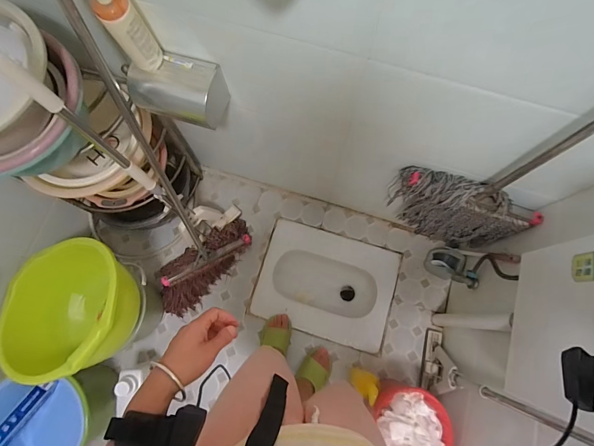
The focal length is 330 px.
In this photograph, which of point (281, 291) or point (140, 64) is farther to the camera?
point (281, 291)

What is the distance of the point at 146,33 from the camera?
68.6 centimetres

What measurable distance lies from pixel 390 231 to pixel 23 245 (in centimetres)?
134.1

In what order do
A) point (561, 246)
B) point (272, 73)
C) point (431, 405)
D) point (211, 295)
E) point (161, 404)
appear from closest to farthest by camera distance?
point (161, 404), point (561, 246), point (431, 405), point (272, 73), point (211, 295)

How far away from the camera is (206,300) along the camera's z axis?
1344mm

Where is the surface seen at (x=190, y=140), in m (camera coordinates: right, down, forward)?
(-0.434, -0.337, 1.356)

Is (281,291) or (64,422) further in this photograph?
(281,291)

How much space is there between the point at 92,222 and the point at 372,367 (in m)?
1.253

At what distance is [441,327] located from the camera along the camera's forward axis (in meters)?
1.289

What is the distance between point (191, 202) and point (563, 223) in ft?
4.224

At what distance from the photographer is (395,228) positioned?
1.391m

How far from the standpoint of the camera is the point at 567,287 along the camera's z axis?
640mm

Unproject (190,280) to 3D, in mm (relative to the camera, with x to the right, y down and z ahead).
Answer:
(-423, 230, 1320)

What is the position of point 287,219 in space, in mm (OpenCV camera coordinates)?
(-41, -16, 1433)

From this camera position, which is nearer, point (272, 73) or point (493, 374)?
point (493, 374)

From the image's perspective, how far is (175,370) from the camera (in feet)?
1.321

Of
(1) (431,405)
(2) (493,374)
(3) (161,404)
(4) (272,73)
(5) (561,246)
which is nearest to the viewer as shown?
(3) (161,404)

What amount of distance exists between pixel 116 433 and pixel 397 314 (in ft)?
3.758

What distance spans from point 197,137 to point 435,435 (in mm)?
1346

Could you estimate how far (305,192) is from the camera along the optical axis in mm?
1439

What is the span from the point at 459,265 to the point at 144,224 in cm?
120.4

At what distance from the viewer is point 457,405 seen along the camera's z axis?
1.029m

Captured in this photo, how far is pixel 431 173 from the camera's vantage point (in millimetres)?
884
